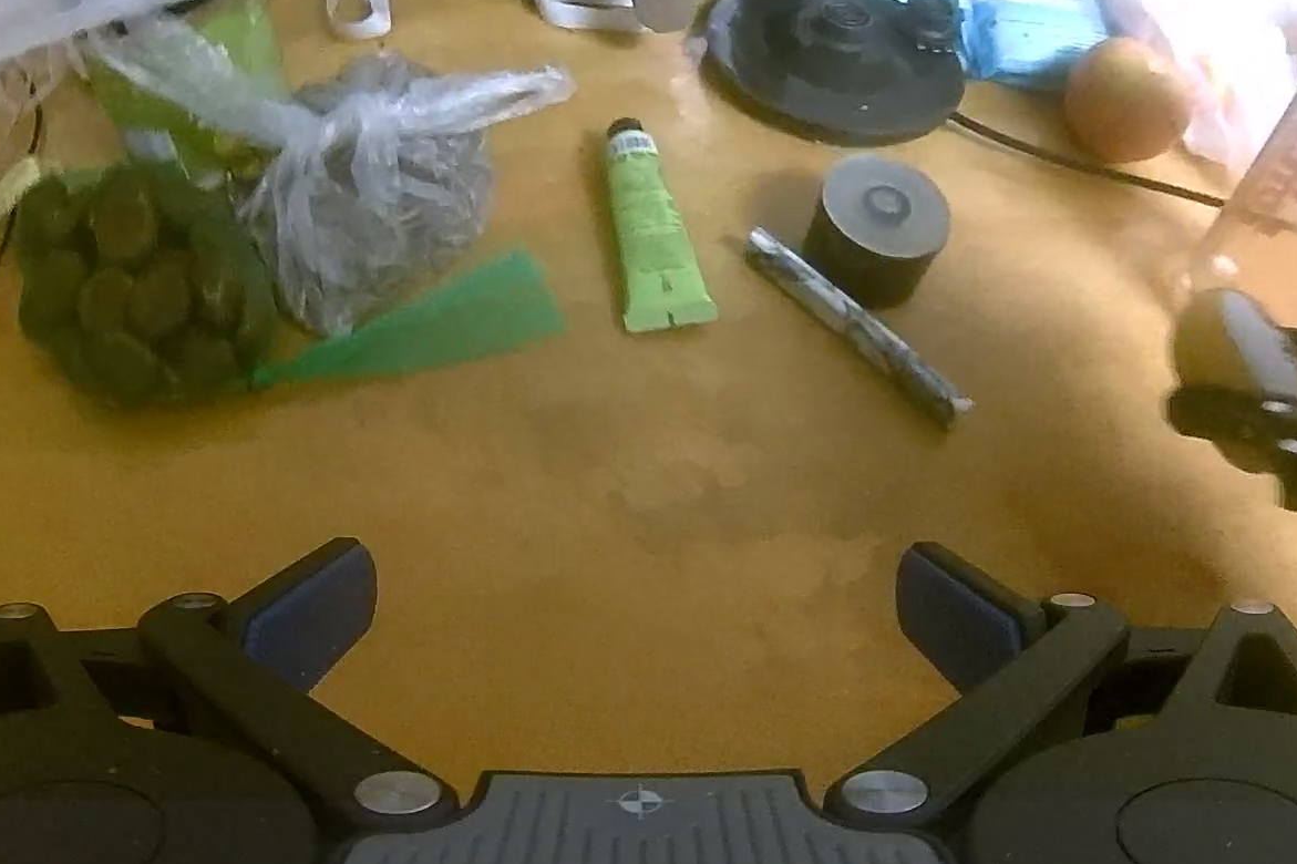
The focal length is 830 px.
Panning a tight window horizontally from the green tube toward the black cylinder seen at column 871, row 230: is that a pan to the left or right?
Right
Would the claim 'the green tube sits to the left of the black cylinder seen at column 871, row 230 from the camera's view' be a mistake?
No
